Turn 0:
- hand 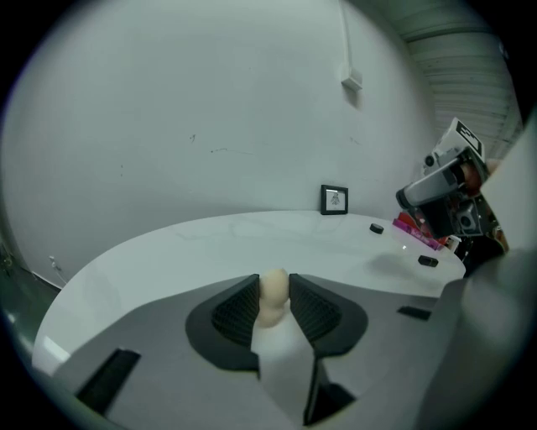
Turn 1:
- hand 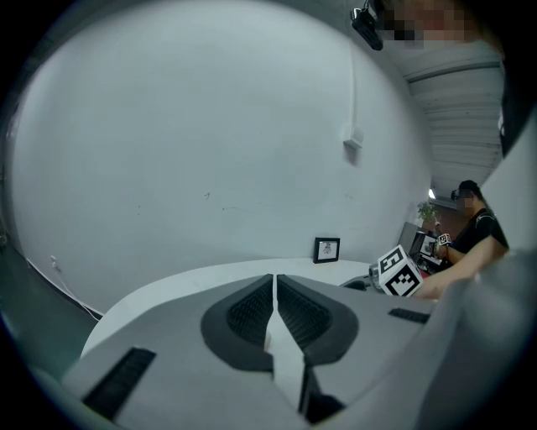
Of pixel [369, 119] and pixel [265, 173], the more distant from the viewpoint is pixel [369, 119].
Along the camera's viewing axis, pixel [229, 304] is 6.2 centimeters out.
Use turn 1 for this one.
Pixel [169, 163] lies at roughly 31.6 centimeters from the camera.
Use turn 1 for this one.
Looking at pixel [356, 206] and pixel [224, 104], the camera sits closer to pixel [224, 104].
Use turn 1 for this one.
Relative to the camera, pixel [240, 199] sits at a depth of 40.9 centimeters.
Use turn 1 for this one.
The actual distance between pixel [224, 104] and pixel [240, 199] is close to 31.8 centimeters.
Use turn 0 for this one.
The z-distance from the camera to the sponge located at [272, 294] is 10.4 centimeters.
